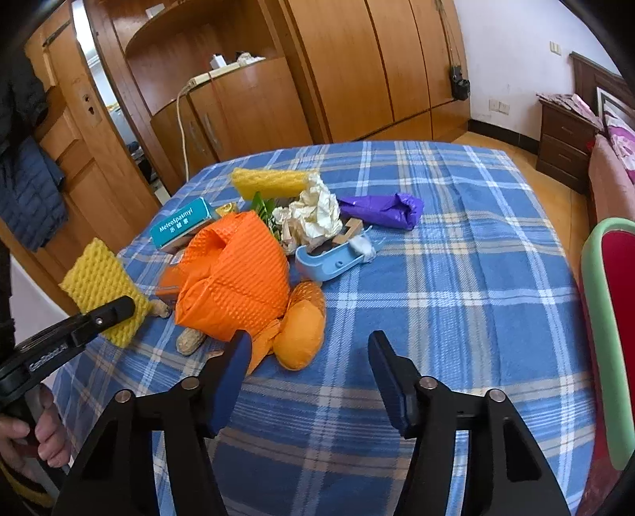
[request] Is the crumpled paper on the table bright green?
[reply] No, it's whitish or cream
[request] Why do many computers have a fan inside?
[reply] The fan moves air to carry heat away from parts such as the processor.
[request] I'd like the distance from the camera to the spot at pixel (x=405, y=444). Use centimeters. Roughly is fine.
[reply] 10
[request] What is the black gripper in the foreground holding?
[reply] Nothing
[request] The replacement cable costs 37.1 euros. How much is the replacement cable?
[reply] 37.1 euros
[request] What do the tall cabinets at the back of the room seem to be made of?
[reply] Wood
